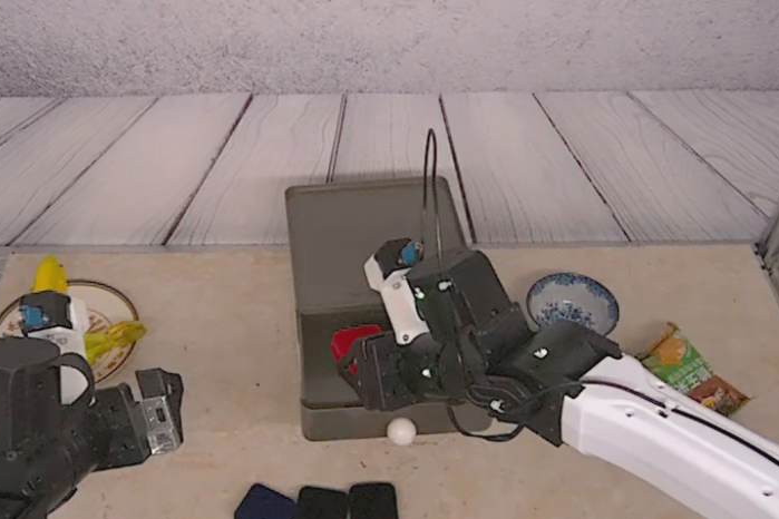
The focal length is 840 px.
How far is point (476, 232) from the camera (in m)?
1.258
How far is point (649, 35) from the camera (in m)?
1.020
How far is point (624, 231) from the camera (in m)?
1.266
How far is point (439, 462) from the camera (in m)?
1.011
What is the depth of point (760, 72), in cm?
106.0
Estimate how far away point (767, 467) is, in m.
0.502
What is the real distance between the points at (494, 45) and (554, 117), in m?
0.145
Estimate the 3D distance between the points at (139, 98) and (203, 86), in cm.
8.7
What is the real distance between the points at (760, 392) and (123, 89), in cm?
90.2
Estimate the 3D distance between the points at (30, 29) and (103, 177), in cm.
23.2
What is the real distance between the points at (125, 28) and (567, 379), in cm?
70.9
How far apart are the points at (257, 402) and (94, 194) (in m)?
0.394
